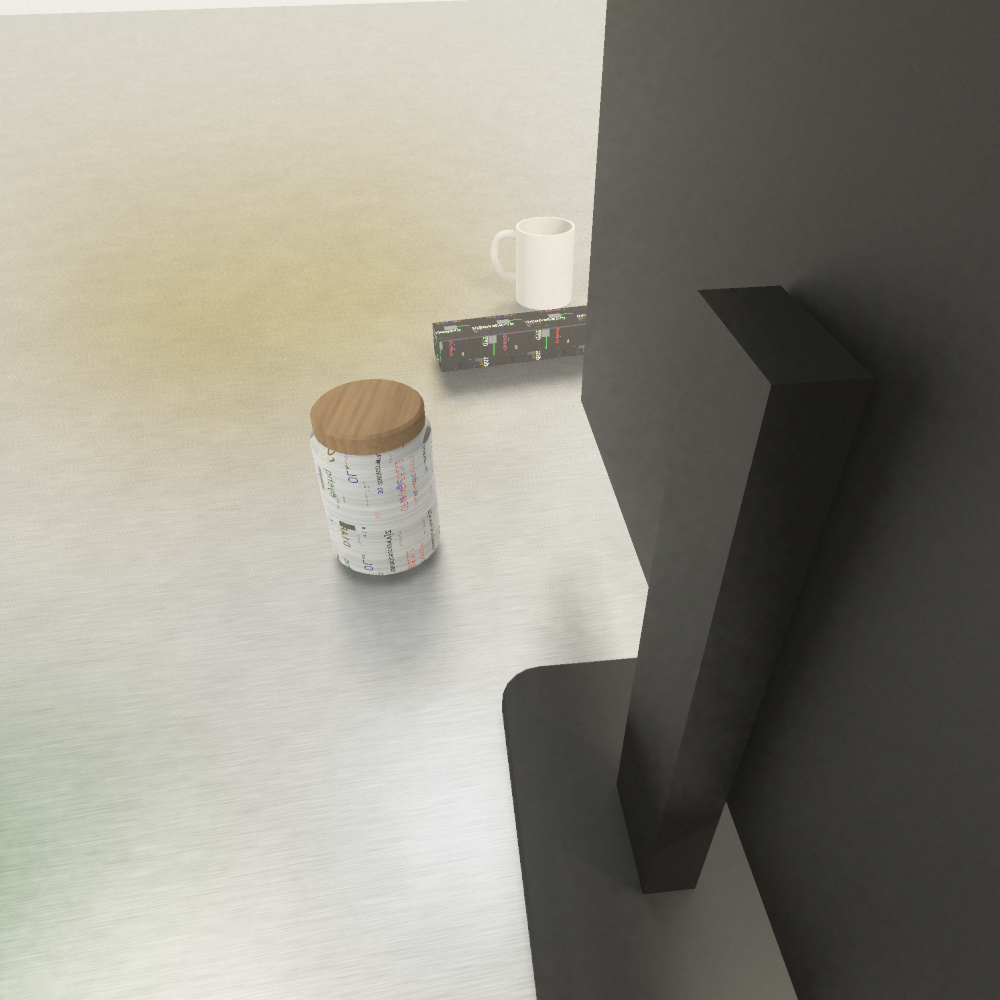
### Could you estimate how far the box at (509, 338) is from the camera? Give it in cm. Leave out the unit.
74.1

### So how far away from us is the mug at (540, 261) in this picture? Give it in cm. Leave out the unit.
82.7

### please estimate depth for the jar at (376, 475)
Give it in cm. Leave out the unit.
45.5

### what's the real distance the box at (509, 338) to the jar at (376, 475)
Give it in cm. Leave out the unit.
33.5

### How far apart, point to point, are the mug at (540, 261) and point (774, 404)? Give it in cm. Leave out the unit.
70.3

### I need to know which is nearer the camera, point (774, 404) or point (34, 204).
point (774, 404)

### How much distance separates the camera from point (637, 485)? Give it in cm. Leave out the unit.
39.4

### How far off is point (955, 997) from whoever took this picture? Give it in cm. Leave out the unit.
15.8

